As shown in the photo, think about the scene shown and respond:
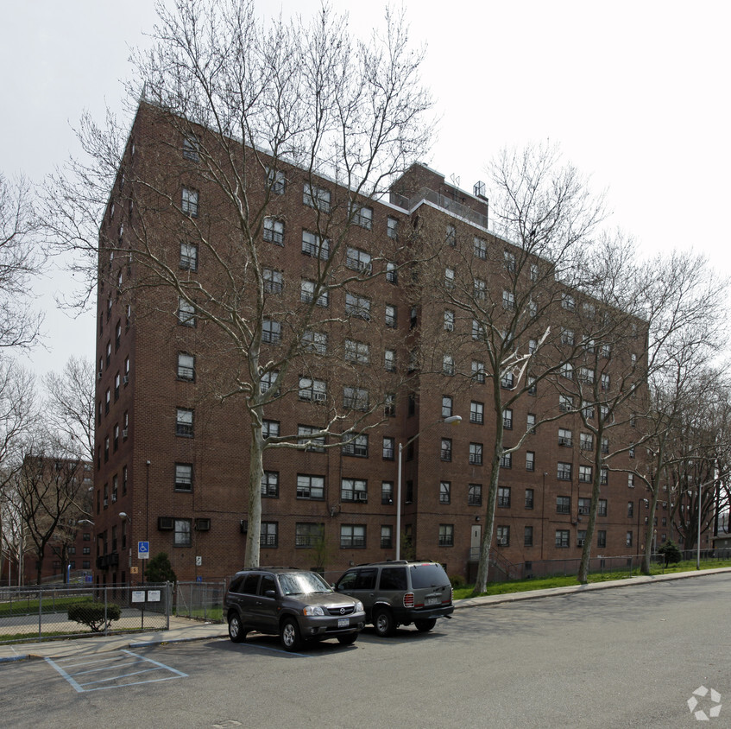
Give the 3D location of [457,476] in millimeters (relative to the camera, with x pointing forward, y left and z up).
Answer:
(43281, -5858, -7090)

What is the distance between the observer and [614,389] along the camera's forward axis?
3956cm

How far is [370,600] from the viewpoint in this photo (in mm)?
17109

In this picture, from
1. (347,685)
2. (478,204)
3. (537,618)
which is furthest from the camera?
(478,204)

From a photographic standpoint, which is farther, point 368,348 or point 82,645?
point 368,348

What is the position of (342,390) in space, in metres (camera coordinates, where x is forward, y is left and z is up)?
(28.73, 0.98, -1.11)

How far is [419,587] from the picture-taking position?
16656mm

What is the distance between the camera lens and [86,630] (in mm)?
17672

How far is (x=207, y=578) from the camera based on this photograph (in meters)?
32.9

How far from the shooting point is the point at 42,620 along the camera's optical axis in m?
18.7

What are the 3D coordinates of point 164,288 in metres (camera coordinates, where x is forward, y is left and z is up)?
(31.72, 9.35, 3.55)

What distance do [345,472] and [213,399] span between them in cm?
1301

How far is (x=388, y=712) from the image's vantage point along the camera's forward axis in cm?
892

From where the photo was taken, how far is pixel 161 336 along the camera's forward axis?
108 feet

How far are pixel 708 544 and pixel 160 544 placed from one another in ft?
224

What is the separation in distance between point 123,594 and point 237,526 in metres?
12.0

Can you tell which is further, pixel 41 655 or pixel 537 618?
pixel 537 618

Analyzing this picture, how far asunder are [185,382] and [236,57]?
1725cm

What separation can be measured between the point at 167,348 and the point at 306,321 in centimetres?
1368

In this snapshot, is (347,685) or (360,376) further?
(360,376)

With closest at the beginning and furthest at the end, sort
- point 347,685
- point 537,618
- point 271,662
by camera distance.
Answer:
point 347,685, point 271,662, point 537,618

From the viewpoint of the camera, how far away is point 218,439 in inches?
1355

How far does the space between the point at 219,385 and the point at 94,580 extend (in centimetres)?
2642
